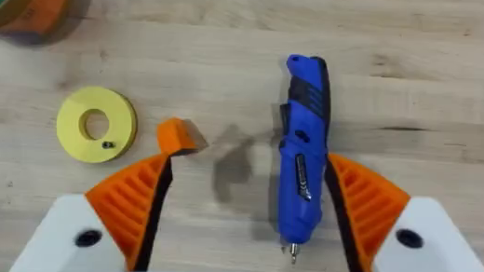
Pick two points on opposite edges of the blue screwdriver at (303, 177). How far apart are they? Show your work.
Actual size ≈ 20.1 cm
Edges: (302, 243), (306, 57)
Apparent size = √((306 - 302)² + (243 - 57)²) = 186 px
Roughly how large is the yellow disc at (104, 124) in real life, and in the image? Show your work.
Actual size ≈ 9.3 cm
Edges: (57, 124), (136, 124)
Apparent size = 136 - 57 = 79 px
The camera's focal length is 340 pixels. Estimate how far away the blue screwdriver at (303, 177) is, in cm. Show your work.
Distance = focal length · actual size / apparent size = 340 · 20.1 / 186 = 36.7 cm
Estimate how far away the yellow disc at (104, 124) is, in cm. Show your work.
Distance = focal length · actual size / apparent size = 340 · 9.3 / 79 = 40.0 cm
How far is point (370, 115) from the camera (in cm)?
39.9
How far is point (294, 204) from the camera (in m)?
0.360
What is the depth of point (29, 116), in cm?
41.3
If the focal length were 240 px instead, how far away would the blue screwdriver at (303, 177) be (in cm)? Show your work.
Distance = focal length · actual size / apparent size = 240 · 20.1 / 186 = 25.9 cm
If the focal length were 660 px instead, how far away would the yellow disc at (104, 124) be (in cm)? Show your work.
Distance = focal length · actual size / apparent size = 660 · 9.3 / 79 = 77.7 cm
